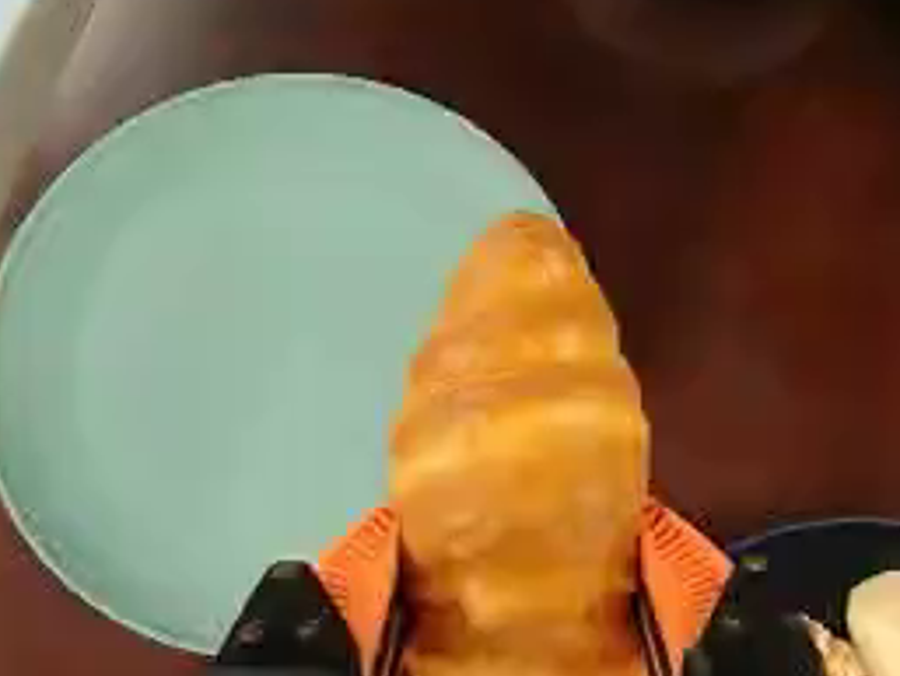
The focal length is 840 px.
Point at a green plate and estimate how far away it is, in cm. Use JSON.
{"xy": [218, 295], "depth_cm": 37.3}
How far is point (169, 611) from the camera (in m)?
0.337
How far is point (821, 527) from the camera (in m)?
0.352
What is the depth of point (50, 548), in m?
0.337
